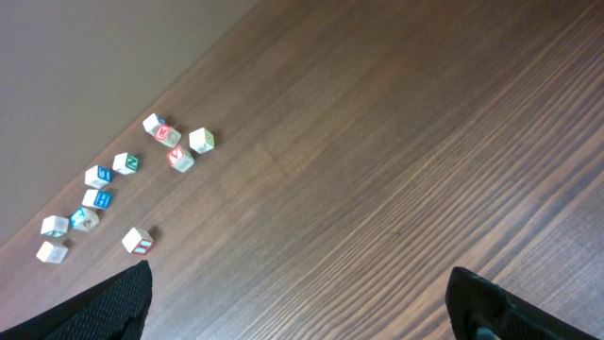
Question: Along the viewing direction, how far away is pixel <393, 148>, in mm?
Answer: 426 millimeters

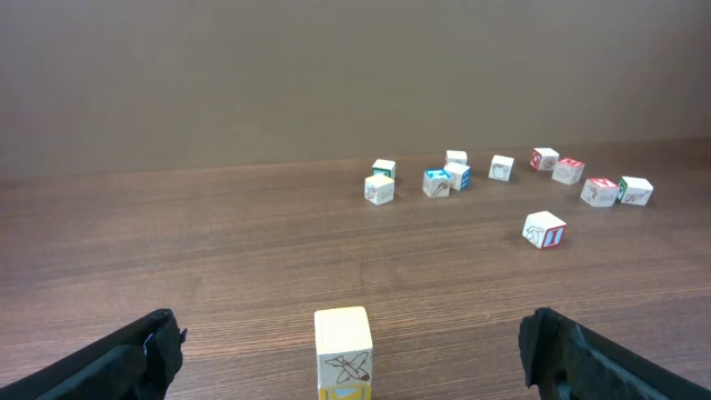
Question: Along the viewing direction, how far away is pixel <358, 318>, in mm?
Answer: 203 millimeters

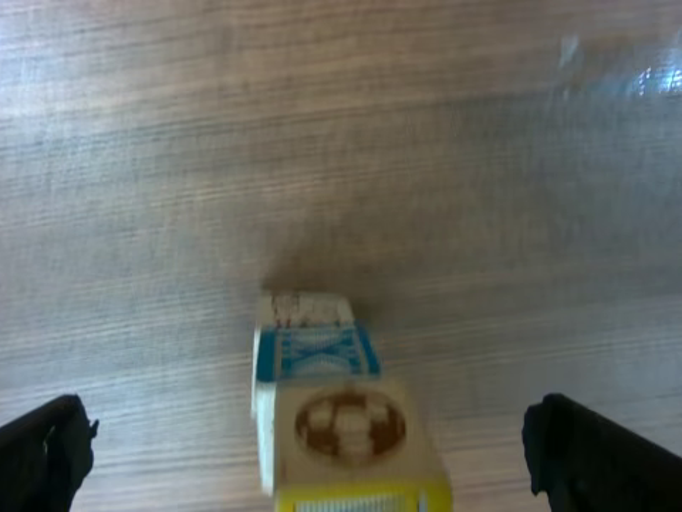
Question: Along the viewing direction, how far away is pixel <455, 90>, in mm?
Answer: 150 millimeters

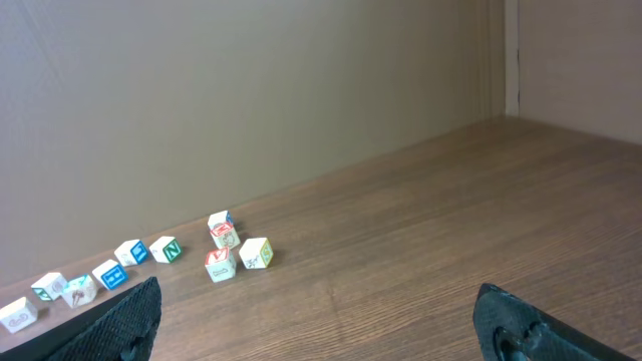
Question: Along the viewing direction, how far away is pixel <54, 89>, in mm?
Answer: 499 millimeters

